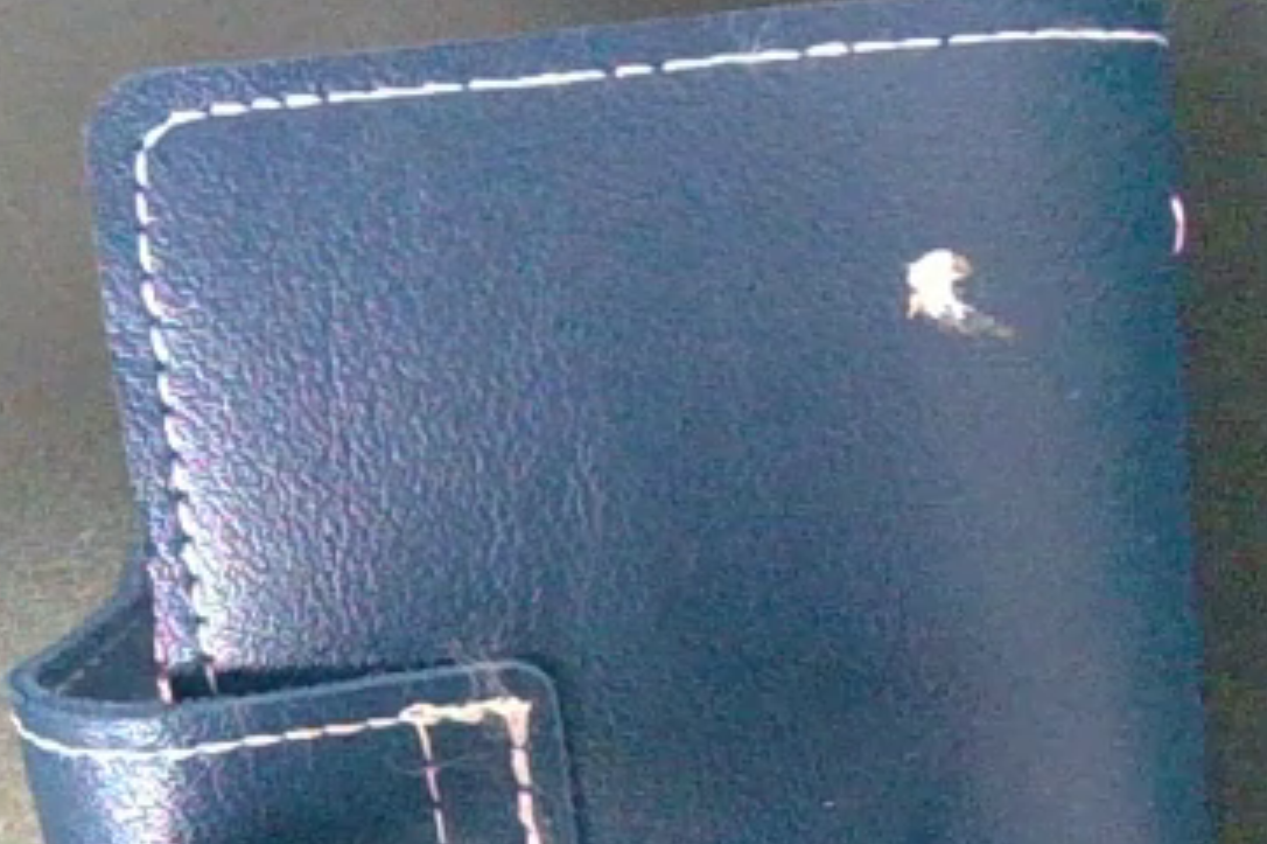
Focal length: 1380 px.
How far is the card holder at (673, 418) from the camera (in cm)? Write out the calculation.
True span ≈ 8.5 cm
Edges: (12, 696), (1197, 647)
Apparent span = √((1197 − 12)² + (696 − 647)²) = 1186 px
Depth = focal length × true span ÷ apparent span = 1380 × 8.5 ÷ 1186 = 9.9 cm
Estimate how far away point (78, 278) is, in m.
0.147
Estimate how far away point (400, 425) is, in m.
0.093
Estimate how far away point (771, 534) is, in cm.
9.2
